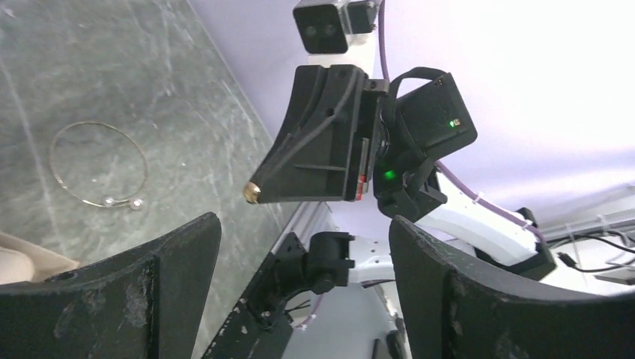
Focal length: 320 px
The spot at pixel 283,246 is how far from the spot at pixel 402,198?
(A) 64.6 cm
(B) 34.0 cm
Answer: B
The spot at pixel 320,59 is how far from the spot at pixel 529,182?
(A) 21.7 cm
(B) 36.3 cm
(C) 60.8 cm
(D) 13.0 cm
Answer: C
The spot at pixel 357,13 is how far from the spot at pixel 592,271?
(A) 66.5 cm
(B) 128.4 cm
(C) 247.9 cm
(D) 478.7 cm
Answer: A
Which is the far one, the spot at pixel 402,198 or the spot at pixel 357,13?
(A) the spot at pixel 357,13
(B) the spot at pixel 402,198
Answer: B
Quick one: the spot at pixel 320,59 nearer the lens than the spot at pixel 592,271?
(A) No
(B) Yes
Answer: B
